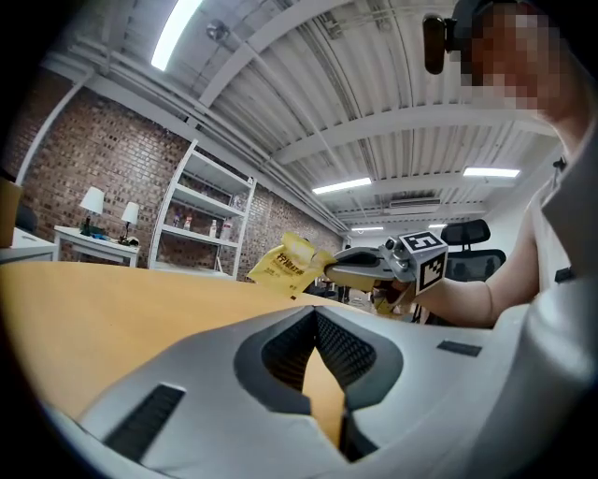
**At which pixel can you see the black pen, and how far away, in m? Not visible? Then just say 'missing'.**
missing

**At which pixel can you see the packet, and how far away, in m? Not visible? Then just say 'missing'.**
[290, 266], 0.18 metres

